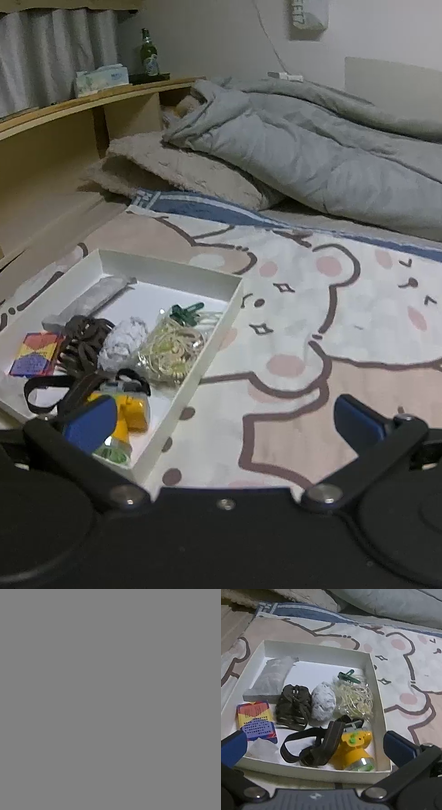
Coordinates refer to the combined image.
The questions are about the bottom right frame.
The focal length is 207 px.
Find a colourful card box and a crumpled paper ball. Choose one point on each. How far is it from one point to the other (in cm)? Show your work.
Colourful card box: at (256, 722), depth ≈ 34.4 cm
Crumpled paper ball: at (324, 705), depth ≈ 35.9 cm
Offset in the image plane ≈ 12.1 cm
Depth offset = 35.9 − 34.4 = 1.5 cm
Straight-line distance = √(offset in the image plane² + depth offset²) = √(12.1² + 1.5²) = 12.2 cm
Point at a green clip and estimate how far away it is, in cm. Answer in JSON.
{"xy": [347, 676], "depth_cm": 44.5}
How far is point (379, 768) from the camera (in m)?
0.302
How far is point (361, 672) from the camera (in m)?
0.512
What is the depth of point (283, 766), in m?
0.262
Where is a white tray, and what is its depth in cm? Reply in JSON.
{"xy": [315, 776], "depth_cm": 27.6}
